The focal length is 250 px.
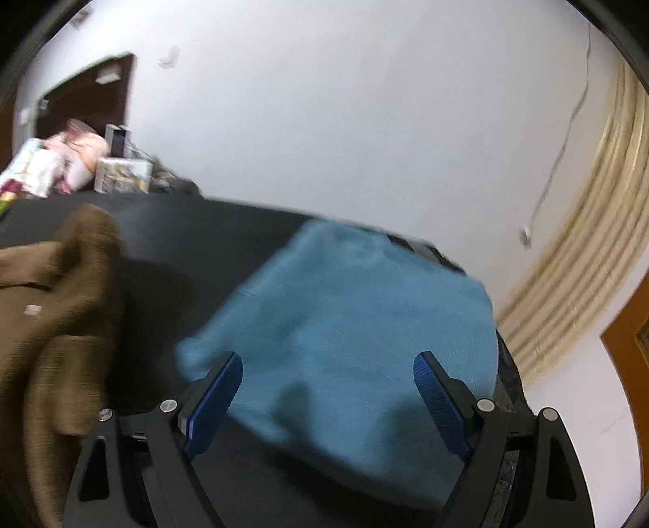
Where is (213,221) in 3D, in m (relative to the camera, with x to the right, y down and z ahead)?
(-0.166, -0.096, 0.330)

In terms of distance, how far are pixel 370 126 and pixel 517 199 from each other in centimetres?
57.9

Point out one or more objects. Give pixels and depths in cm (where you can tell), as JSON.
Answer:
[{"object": "brown garment", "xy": [53, 293]}, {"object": "folded teal sweater", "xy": [357, 325], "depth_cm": 19.4}]

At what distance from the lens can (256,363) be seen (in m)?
0.154

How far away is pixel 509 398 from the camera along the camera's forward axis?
21.8 centimetres

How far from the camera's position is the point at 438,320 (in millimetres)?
213

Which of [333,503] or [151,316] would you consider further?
[151,316]

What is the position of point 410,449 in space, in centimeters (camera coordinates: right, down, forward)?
(5.3, 10.5, 13.1)

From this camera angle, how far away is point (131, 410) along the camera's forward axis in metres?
0.123

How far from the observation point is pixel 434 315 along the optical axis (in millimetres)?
217

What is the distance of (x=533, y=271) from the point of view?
0.714 metres

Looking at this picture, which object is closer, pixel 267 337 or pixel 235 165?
pixel 267 337

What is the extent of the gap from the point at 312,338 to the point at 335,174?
0.723 meters

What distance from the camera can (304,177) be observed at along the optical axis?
79.3cm

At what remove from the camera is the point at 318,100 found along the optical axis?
0.624 meters

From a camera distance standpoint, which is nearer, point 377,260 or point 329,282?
point 329,282

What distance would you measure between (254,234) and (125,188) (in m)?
0.679

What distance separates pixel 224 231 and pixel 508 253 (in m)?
0.983
